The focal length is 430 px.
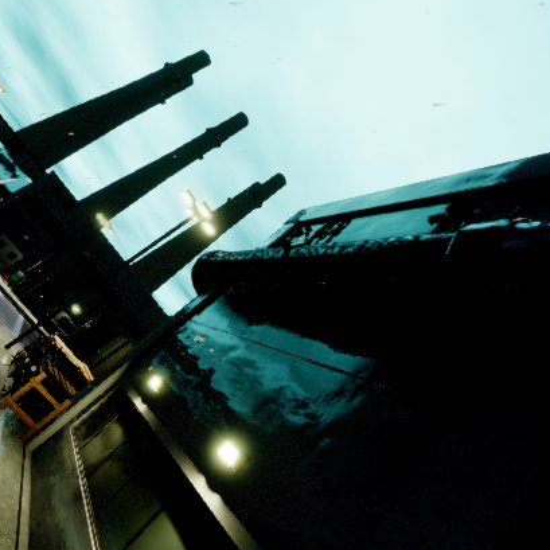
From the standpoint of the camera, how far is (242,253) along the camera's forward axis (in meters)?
11.0

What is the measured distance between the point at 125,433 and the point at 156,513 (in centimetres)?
330

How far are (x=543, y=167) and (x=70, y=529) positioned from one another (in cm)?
1029

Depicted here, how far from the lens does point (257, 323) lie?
33.2 feet

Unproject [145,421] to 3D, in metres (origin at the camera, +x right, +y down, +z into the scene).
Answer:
(-2.61, 2.97, 9.36)

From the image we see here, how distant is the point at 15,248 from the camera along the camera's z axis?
152 feet

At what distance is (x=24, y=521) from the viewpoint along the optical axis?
8447 millimetres

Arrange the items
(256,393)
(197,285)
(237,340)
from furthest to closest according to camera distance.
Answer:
1. (197,285)
2. (237,340)
3. (256,393)

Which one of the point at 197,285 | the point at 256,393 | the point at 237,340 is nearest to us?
the point at 256,393

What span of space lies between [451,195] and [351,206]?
3.89m

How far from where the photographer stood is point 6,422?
39.0ft

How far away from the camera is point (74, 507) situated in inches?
315

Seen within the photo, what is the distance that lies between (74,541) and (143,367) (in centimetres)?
532

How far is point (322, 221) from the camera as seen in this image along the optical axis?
13939 millimetres

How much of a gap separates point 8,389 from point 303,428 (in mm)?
11526

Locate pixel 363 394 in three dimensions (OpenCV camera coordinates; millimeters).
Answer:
(1226, 1583, 5883)

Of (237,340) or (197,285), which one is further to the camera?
(197,285)

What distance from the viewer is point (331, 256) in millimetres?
7317

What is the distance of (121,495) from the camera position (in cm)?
768

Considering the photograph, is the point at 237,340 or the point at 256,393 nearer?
the point at 256,393

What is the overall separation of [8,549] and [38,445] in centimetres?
472

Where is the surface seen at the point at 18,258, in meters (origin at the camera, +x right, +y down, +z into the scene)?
(-26.36, -1.95, 46.45)
